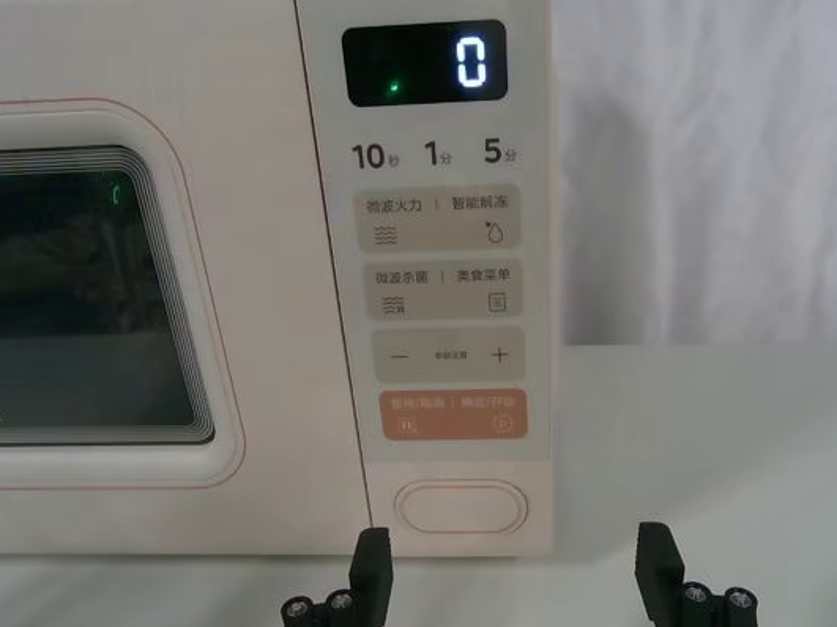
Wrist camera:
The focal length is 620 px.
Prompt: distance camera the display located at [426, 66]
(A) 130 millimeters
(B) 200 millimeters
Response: (B)

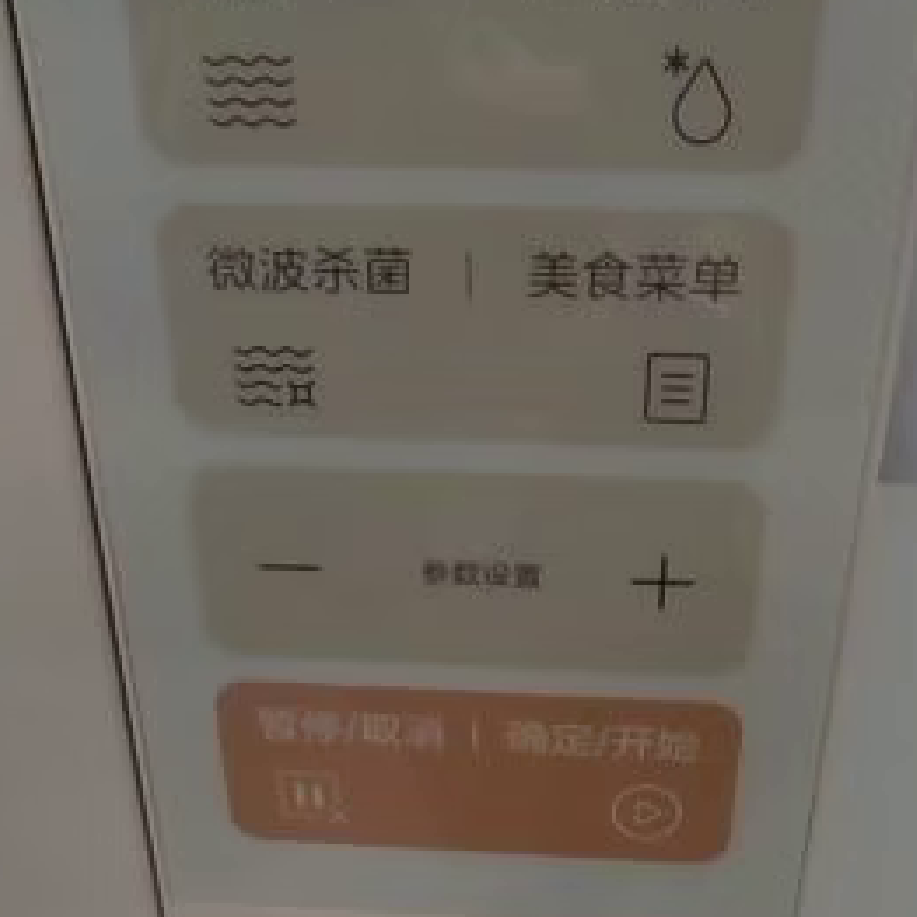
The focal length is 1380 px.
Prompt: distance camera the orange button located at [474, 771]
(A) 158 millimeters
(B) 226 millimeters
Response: (A)

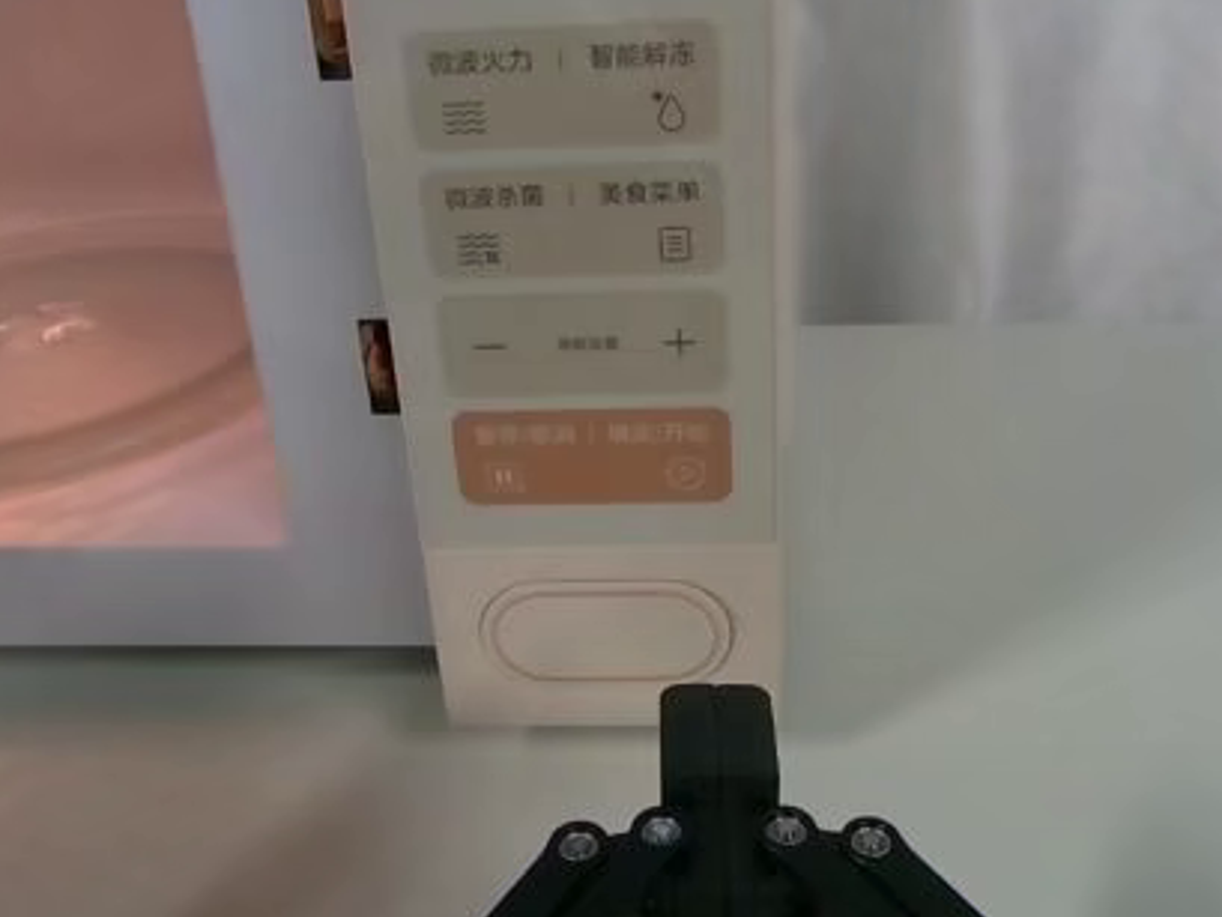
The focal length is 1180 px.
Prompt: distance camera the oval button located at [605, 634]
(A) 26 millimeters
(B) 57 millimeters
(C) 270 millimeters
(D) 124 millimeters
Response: (C)

